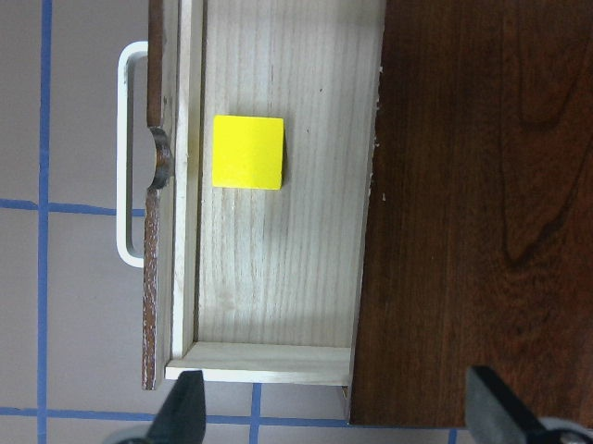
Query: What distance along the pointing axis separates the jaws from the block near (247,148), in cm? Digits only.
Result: 14.6
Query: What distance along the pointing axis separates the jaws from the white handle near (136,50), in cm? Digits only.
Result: 16.0
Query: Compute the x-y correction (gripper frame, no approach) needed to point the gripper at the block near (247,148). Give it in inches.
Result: left: 1.9, up: 3.7
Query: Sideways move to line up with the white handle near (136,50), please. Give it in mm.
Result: left: 128
